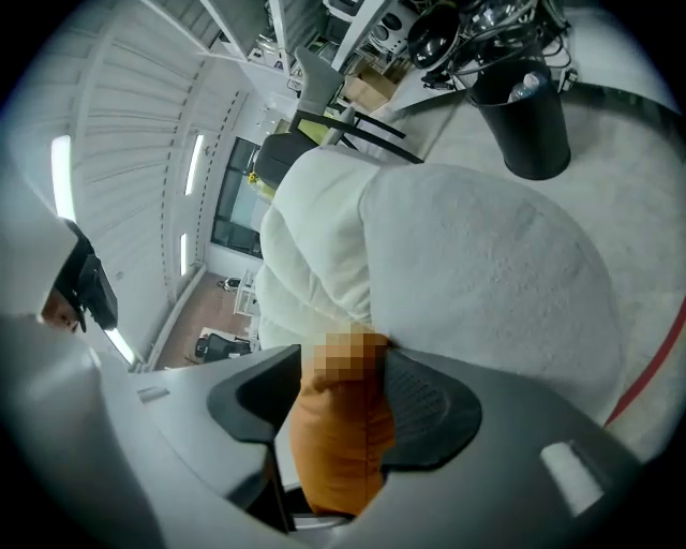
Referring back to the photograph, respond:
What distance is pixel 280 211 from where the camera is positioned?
0.296m

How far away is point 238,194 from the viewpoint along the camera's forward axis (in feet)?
13.216

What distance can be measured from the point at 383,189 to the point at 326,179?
0.256 feet

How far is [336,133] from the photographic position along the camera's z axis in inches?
24.14

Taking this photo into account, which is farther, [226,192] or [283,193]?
[226,192]

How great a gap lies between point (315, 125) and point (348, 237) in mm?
1554

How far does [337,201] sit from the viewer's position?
153 mm

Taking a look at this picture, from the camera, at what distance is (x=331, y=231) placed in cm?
16.9

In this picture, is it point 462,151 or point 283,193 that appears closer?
point 283,193

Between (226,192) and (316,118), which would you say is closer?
(316,118)

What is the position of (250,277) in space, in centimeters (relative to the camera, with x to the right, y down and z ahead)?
(-177.4, 18.3, 282.0)

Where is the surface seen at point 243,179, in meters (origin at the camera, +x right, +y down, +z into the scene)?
(-2.832, -2.489, 3.833)

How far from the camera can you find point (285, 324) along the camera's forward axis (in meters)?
0.542

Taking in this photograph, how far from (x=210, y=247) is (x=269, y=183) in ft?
16.430

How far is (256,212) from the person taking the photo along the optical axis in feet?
6.126

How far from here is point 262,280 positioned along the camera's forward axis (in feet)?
1.691

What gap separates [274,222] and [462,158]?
2.418 ft
